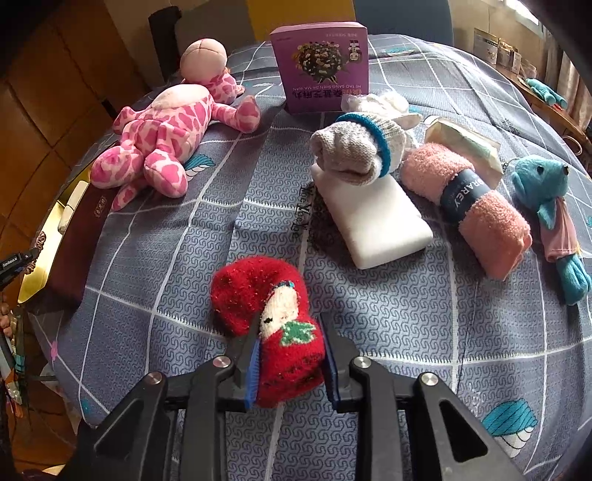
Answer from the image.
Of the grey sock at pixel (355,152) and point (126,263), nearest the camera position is the grey sock at pixel (355,152).
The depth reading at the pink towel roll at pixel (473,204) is 11.2 cm.
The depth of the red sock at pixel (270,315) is 10.8 cm.
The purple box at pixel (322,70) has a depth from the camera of 18.8 cm.
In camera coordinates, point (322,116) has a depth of 24.0 cm.
